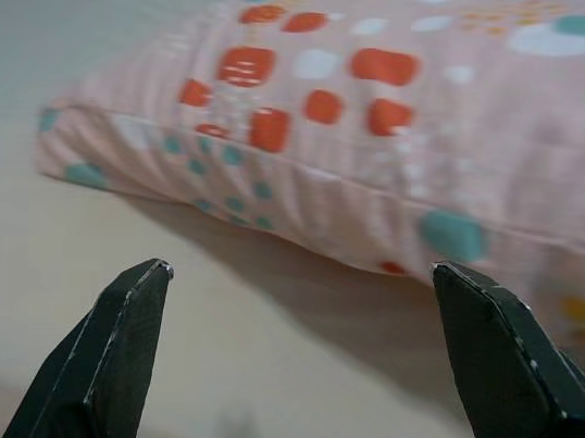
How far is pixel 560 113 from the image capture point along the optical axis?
21.1 cm

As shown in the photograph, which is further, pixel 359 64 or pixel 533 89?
pixel 359 64

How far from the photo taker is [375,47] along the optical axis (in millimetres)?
252

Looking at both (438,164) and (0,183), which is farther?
(0,183)

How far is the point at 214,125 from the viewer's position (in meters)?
0.28

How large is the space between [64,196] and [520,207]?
0.35 meters

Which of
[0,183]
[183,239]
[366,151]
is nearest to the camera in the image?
[366,151]

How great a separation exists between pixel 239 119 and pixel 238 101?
11mm

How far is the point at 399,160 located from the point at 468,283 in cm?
14.4

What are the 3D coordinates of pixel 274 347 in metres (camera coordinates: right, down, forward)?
(-0.012, 0.083, 0.288)

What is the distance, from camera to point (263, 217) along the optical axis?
0.30 m

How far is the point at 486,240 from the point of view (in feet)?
0.72

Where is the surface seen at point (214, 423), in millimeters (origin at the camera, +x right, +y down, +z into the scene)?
(-49, 128, 276)

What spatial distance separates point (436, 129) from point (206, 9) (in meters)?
0.19

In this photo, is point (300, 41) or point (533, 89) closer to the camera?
point (533, 89)

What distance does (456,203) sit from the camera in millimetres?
222

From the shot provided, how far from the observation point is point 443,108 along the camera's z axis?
0.23 m

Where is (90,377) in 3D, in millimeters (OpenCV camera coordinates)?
(-31, 24, 67)

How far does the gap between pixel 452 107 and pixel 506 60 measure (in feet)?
0.12

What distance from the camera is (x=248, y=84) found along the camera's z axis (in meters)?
0.27

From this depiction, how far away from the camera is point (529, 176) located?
20.8 centimetres

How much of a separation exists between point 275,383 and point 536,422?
225 millimetres

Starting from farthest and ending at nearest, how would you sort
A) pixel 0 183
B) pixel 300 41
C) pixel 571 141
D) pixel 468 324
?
pixel 0 183 > pixel 300 41 > pixel 571 141 > pixel 468 324
